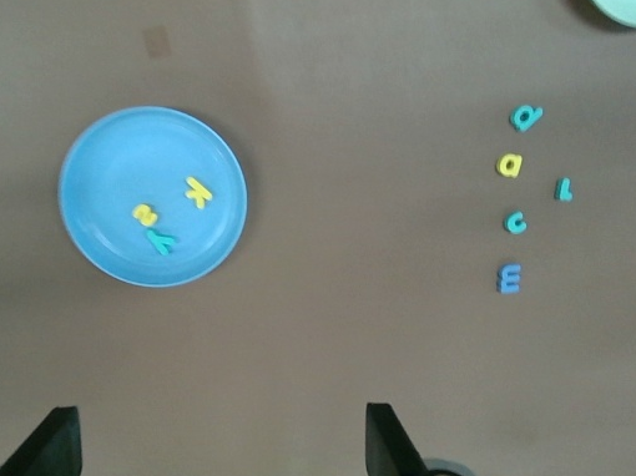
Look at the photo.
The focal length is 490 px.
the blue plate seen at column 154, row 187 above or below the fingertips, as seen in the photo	above
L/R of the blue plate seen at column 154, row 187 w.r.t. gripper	left
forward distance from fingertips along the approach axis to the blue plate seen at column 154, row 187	37.8 centimetres
